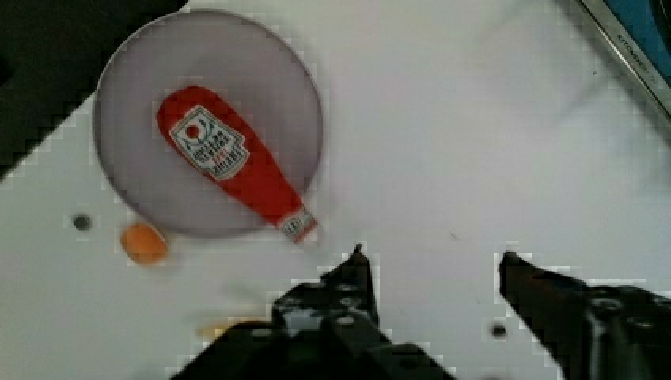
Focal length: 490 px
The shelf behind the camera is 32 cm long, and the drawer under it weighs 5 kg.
Give me the direct distance from the pale lilac plate at pixel column 143, row 64 to the ketchup at pixel column 230, row 162. Straight line: 12.6cm.
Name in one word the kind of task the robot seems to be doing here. Manipulation
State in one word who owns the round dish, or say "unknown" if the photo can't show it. Unknown
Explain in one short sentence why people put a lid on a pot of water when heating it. A lid traps heat, so the water boils sooner.
Given 40cm, is the spot at column 401, row 16 nearer the camera than that? No.
I want to know how far the pale lilac plate at pixel column 143, row 64 is from the camera. It's about 47.0cm away.
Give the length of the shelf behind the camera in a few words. 32 cm long
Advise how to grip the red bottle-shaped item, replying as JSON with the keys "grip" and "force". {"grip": "close the fingers across its narrower sides", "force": "gentle"}
